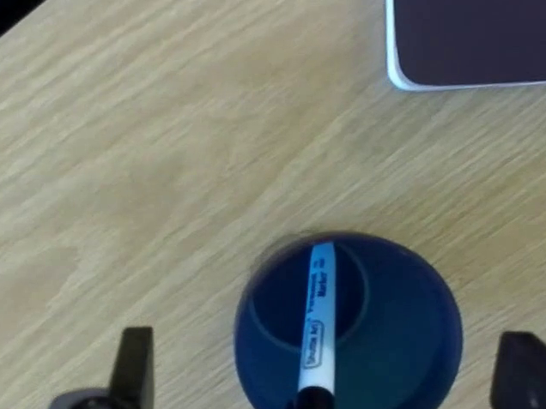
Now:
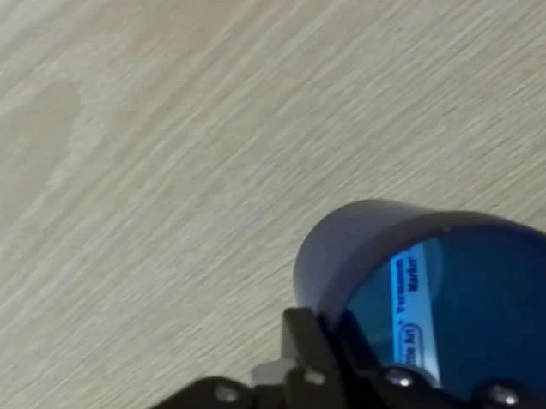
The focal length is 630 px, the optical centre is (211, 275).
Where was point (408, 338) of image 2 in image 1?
moved
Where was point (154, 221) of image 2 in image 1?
out of view
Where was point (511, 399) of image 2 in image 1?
on the gripper
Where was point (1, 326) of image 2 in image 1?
out of view
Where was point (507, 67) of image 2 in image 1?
hidden
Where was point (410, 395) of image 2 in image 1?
on the gripper
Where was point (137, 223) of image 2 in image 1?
out of view
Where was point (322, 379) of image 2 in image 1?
on the gripper
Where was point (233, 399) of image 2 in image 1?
on the gripper
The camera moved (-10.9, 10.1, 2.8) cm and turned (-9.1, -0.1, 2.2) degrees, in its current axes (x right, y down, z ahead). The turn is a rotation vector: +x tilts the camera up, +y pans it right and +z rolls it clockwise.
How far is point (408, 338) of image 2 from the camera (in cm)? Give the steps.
Match in image 1: it moved, so can't triangulate
Depth by eye ≈ 18.1 cm
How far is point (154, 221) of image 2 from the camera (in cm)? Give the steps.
Match in image 1: out of view, so can't triangulate
Depth by eye ≈ 30.8 cm
